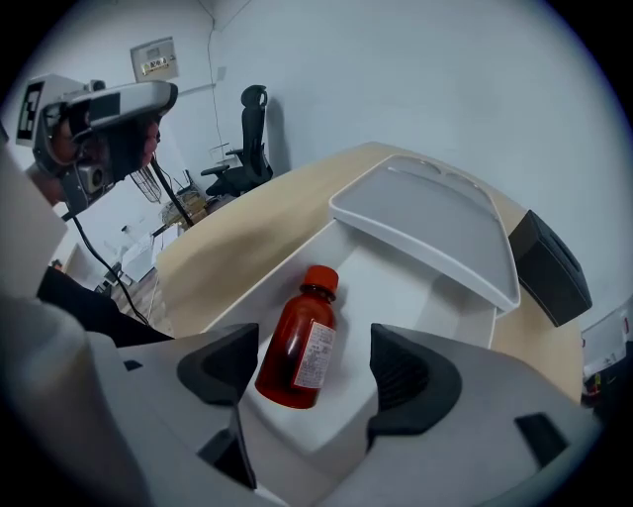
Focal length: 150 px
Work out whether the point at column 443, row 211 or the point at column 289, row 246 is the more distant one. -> point at column 289, row 246
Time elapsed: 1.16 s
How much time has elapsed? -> 1.16 s
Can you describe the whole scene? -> A gripper with black-padded jaws is open around a reddish-brown bottle with an orange-red cap, which lies in a white container on a light wooden table. A grey and white lid or tray rests at the container's far end, with a black box-like object beside it. In the background are pale walls, a black office chair and a hand holding another device.
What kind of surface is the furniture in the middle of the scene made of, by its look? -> It is a table with a light wood-coloured top.
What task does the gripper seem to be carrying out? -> Picking up or placing a bottle
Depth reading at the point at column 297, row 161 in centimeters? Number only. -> 121
